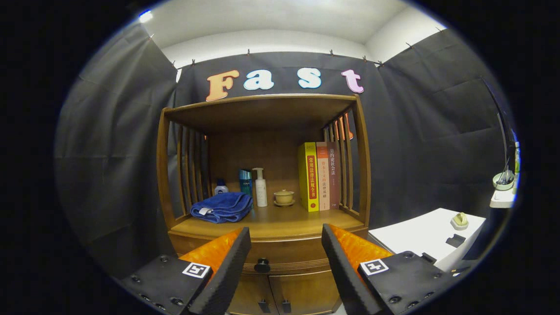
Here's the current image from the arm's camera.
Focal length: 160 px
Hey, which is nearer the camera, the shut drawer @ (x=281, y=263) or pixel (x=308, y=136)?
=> The shut drawer @ (x=281, y=263)
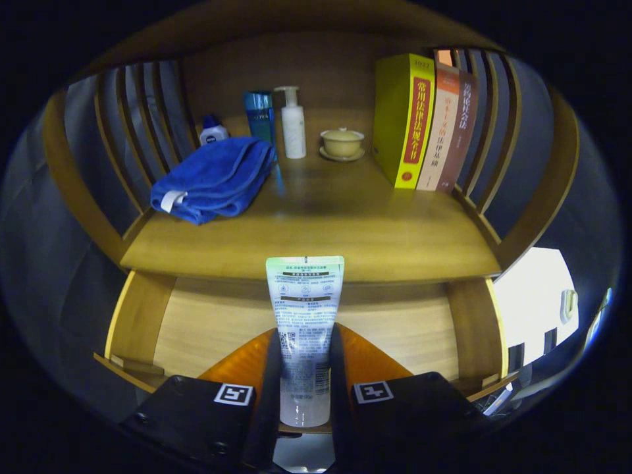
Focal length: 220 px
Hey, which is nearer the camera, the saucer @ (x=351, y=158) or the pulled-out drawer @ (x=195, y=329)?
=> The pulled-out drawer
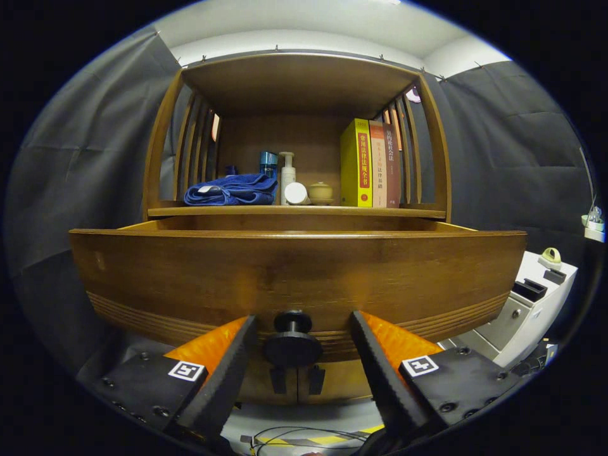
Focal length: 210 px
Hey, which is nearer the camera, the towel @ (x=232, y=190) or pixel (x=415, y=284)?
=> Pixel (x=415, y=284)
